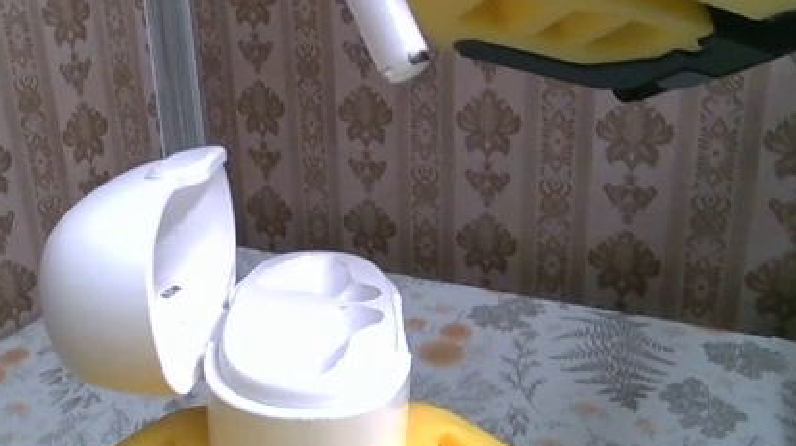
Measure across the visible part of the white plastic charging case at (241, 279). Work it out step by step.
Physical size ~ 3.9 cm
Edges: (44, 252), (401, 301)
Size in the image = sqrt((401 - 44)**2 + (301 - 252)**2) = 360 px
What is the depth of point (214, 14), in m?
0.917
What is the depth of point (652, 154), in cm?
70.7
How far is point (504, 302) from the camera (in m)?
0.736
